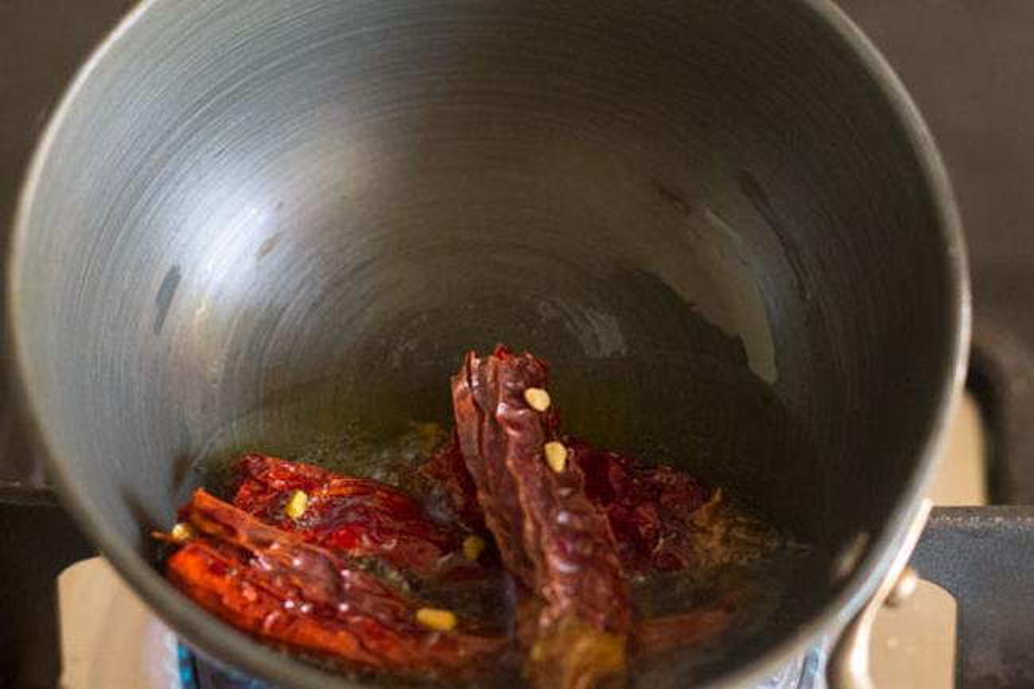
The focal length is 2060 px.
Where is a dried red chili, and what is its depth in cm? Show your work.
Position in the image: (312, 599)
Edges: (185, 544), (481, 665)
Size in the image = √((481 - 185)² + (665 - 544)²) = 320 px
Physical size ≈ 4.8 cm
Depth = focal length · physical size / size in the image = 2060 · 4.8 / 320 = 30.9 cm
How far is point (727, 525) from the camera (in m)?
0.338
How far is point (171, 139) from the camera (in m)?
0.348
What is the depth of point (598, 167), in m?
0.377
